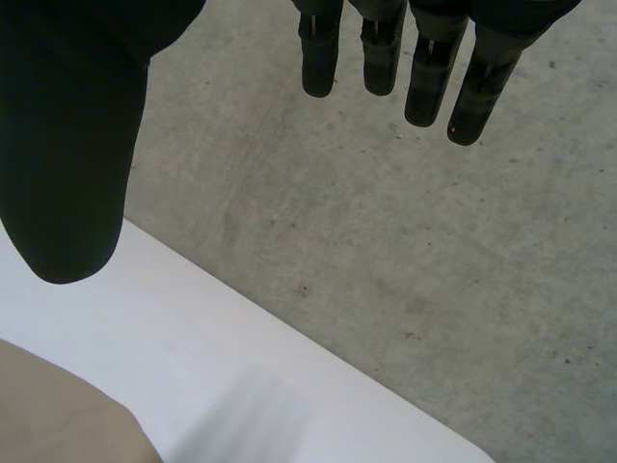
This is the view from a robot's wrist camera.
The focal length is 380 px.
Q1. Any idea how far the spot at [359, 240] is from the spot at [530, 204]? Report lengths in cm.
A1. approximately 28.0 centimeters

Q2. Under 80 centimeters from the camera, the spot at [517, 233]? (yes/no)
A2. yes

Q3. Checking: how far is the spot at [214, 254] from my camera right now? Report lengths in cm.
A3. approximately 73.7 centimeters

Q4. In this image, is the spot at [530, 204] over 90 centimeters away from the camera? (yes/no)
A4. no

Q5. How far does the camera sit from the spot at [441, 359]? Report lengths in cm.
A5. approximately 65.8 centimeters

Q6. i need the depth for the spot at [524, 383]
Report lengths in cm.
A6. approximately 63.0 centimeters

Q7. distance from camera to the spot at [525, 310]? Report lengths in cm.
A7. approximately 61.9 centimeters

